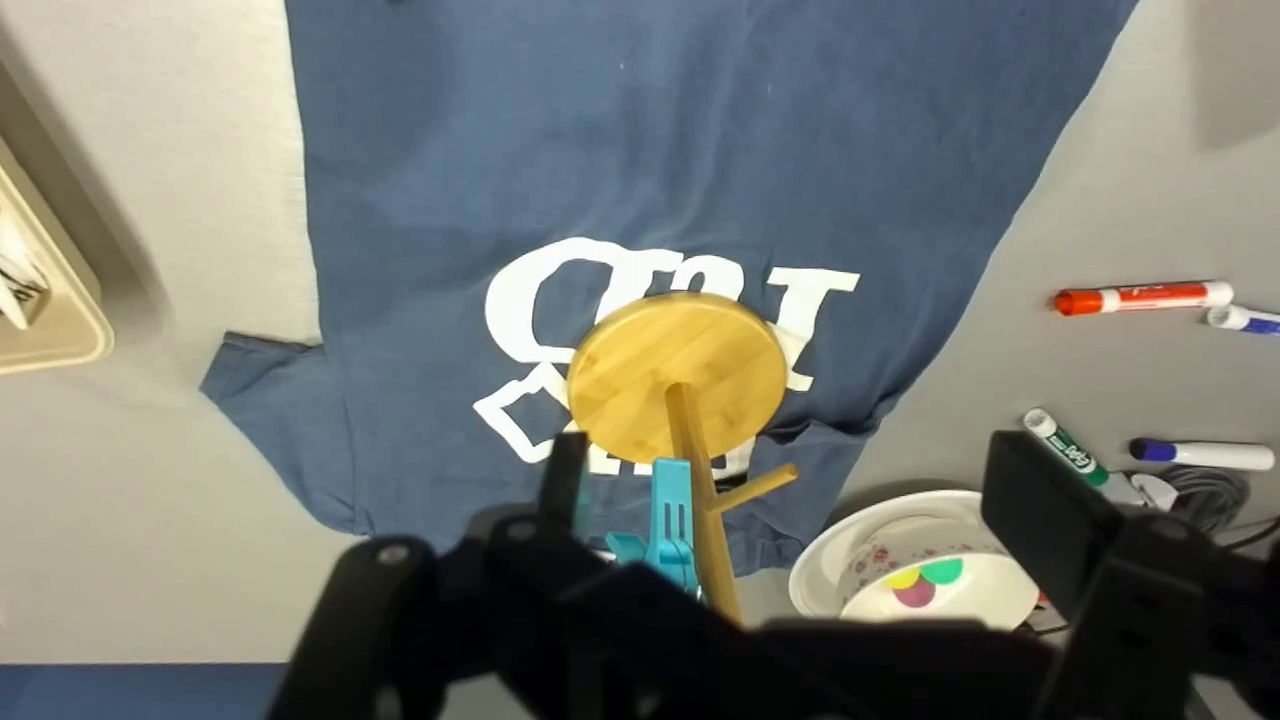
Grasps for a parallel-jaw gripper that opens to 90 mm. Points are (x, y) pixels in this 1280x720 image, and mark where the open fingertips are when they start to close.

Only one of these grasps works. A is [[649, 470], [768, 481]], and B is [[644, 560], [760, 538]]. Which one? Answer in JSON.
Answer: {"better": "B", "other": "misses"}

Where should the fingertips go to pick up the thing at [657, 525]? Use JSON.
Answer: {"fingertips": [[635, 531], [750, 541]]}

